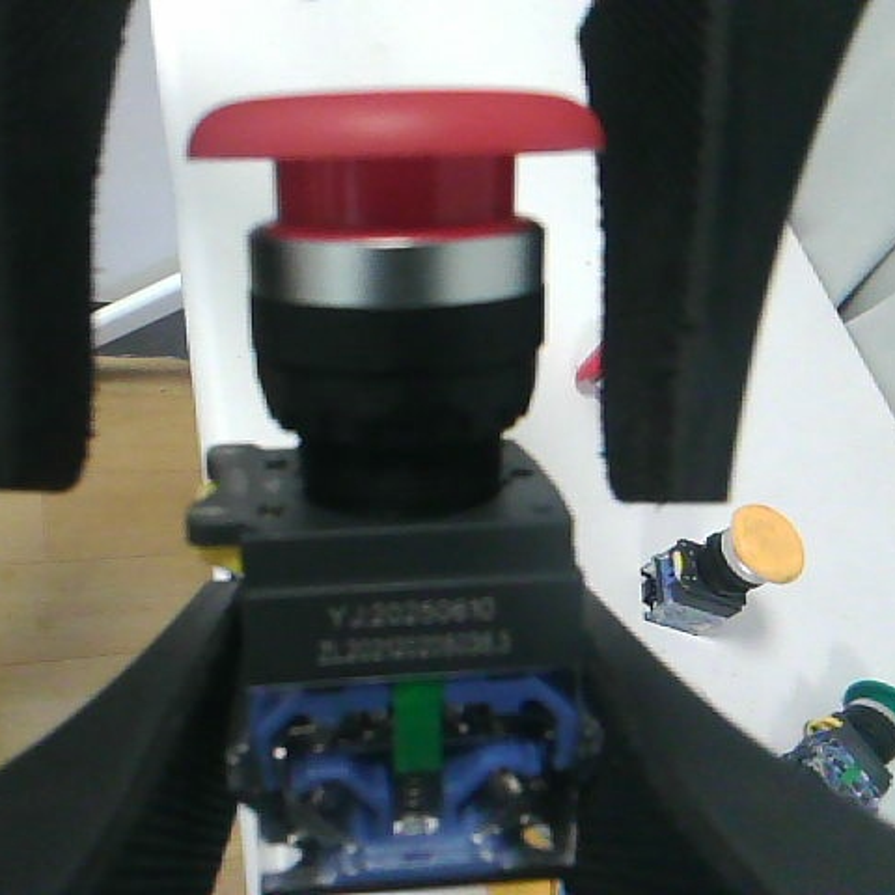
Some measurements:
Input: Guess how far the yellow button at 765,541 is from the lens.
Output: ~423mm
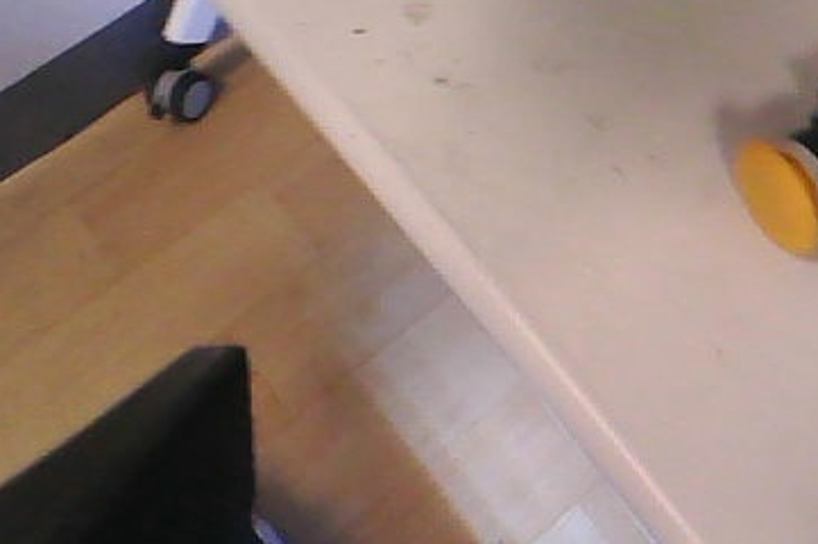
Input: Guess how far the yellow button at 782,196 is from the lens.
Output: ~347mm
